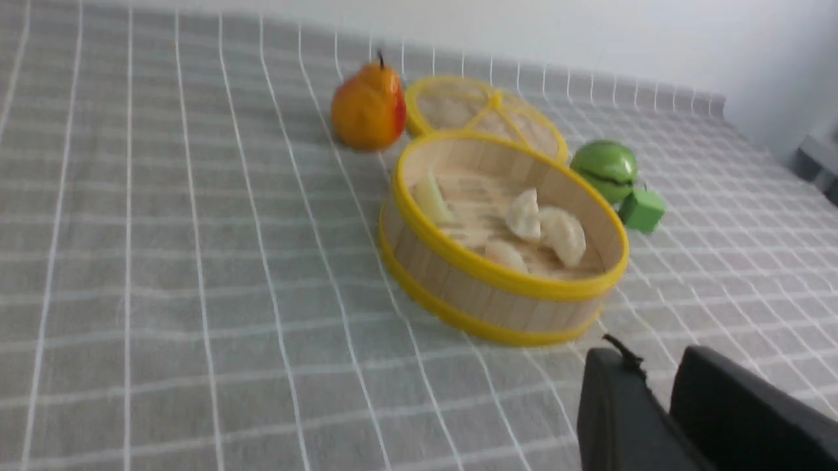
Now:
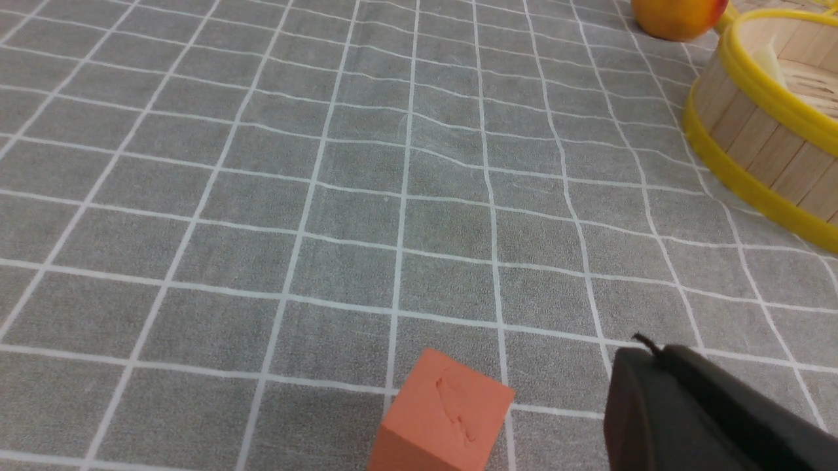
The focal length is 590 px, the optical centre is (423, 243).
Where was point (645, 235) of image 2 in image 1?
[346, 369]
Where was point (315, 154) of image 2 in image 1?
[32, 366]
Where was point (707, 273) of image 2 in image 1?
[394, 390]
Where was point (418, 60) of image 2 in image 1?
[133, 223]
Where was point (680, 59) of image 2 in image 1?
[376, 172]
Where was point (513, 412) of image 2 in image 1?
out of view
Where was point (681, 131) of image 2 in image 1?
[377, 250]
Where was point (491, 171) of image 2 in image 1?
[211, 339]
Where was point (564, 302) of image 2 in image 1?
[279, 458]
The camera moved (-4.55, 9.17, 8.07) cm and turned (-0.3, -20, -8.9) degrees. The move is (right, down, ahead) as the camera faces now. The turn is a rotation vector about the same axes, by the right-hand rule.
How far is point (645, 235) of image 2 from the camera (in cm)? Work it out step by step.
In image 1: (346, 369)
Lens distortion: small
Without the rotation = (346, 369) rotated by (0.3, 20, 8.9) degrees = (535, 370)
Shift in y = 370 - 235 = 135 px
Pixels from centre = 370 - 243 = 127 px
Depth = (focal length × move down - pixels from centre × move ahead) / shift = (590 × 9.17 - 127 × 8.07) / 135 = (5410.3 - 1024.89) / 135 = 4385.41 / 135 = 32.5 cm
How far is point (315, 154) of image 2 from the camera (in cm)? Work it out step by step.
In image 1: (32, 366)
Lens distortion: small
Without the rotation = (32, 366) rotated by (0.3, 20, 8.9) degrees = (269, 307)
Shift in y = 307 - 154 = 153 px
Pixels from centre = 307 - 243 = 64 px
Depth = (focal length × move down - pixels from centre × move ahead) / shift = (590 × 9.17 - 64 × 8.07) / 153 = (5410.3 - 516.48) / 153 = 4893.82 / 153 = 32.0 cm
